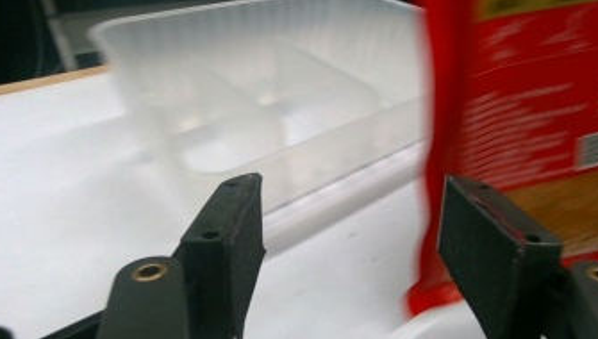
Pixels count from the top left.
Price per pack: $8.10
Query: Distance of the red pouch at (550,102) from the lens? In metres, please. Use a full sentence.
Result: The estimated depth of the red pouch at (550,102) from the camera is 0.138 m.
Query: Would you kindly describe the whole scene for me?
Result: Two dark gripper fingers reach in from the bottom of the photo over a white surface. Behind them is a translucent plastic tray with dividers, and a shiny red package with printed text stands on the right. The picture is somewhat blurry.
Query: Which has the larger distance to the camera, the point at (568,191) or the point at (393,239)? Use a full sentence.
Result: Between the point at (568,191) and the point at (393,239), the one lying at greater depth is the point at (393,239).
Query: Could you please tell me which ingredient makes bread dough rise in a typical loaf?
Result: Yeast
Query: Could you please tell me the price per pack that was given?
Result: $8.10
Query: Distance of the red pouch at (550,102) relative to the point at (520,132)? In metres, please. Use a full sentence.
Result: The estimated distance from the red pouch at (550,102) to the point at (520,132) is 0.015 m.
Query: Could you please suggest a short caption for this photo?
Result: Gripper over a white tabletop
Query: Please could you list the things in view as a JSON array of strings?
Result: ["black gripper fingers", "translucent divided plastic tray", "red package with printed text", "white tabletop", "curved white object"]
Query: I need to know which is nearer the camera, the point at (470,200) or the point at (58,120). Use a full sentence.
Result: Comparing the point at (470,200) and the point at (58,120), the smaller distance from the camera belongs to the point at (470,200).
